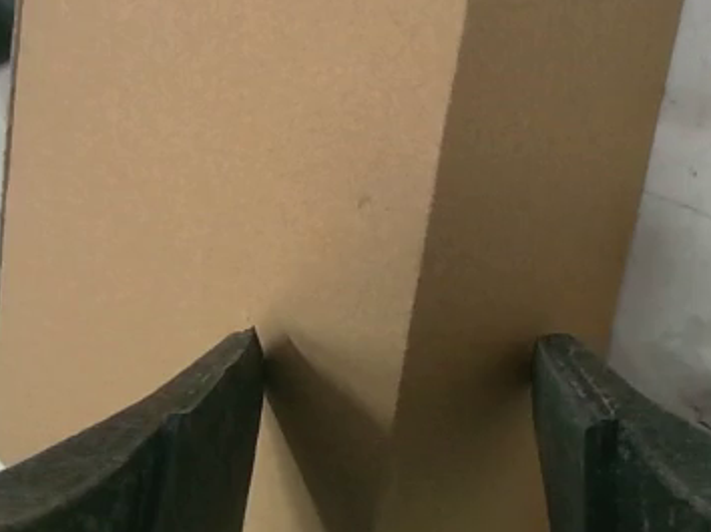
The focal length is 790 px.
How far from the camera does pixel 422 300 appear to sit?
126mm

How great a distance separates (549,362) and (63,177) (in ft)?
0.489

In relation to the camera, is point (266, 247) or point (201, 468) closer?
point (201, 468)

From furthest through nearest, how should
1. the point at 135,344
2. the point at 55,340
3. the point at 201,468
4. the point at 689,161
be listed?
the point at 55,340 → the point at 135,344 → the point at 689,161 → the point at 201,468

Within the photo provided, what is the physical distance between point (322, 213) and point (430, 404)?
38 millimetres

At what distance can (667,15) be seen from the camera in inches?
5.82

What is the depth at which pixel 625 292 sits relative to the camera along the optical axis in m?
0.162

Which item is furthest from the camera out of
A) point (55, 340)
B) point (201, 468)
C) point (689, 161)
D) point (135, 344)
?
point (55, 340)

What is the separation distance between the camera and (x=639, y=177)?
156 millimetres

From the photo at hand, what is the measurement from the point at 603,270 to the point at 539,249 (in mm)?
23

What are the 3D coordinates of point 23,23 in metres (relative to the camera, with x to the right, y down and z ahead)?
(-0.097, -0.071, 0.240)

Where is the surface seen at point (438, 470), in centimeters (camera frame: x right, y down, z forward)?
(1.5, 3.6, 13.8)

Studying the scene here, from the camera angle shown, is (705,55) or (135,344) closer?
(705,55)

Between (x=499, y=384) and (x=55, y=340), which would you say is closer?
(x=499, y=384)

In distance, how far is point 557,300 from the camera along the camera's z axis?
149mm

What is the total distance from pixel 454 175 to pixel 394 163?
0.034 ft

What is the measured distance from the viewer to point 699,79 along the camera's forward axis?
14.8cm

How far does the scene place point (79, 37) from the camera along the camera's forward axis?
211mm

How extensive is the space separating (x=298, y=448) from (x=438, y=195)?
0.056 m

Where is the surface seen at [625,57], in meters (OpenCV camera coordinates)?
(0.051, -0.039, 0.143)

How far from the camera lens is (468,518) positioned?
0.148m

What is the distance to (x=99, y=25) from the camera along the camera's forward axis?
20.2 cm
